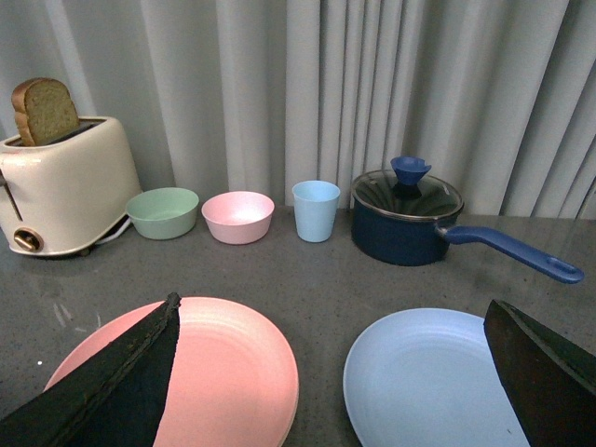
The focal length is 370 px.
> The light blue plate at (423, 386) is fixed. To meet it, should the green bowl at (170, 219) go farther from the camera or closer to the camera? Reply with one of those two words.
closer
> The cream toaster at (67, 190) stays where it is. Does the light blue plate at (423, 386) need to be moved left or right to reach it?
left
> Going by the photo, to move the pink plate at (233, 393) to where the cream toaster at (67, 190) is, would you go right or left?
left
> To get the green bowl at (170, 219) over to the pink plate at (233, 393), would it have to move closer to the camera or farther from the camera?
closer
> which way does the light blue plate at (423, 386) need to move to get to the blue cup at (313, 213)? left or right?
left
